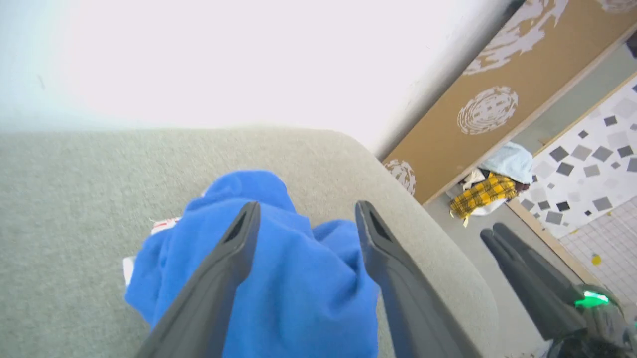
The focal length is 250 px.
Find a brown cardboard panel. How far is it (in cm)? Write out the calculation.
Pixel: (502, 100)
Edge pixels: (482, 52), (533, 111)
Size in pixels = sqrt((533 - 482)^2 + (111 - 52)^2) = 78 px
True size ≈ 23.4 cm
Distance = focal length * true size / size in pixels = 250 * 23.4 / 78 = 75.0 cm
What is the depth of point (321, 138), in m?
0.506
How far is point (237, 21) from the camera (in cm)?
36.6
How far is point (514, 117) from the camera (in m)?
0.715
